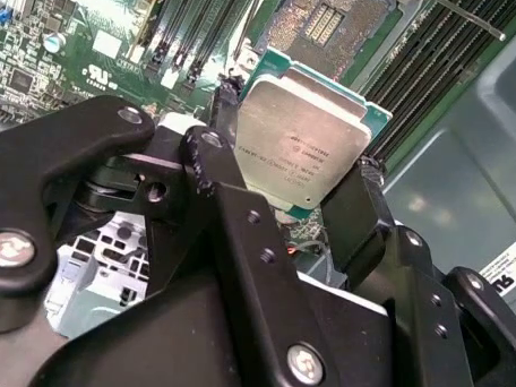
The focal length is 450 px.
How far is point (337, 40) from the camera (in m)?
0.237
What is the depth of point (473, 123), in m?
0.238
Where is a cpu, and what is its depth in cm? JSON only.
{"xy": [300, 144], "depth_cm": 14.6}
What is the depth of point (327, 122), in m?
0.142
